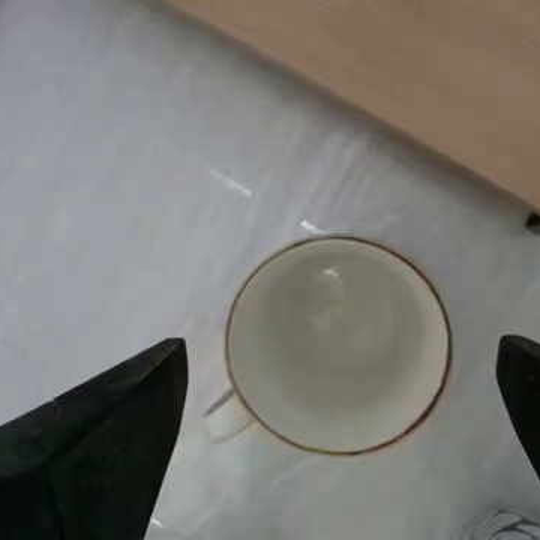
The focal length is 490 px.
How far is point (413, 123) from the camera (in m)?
0.27
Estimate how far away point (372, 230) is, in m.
0.32
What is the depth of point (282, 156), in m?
0.33
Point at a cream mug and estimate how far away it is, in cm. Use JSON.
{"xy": [336, 345], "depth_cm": 21.0}
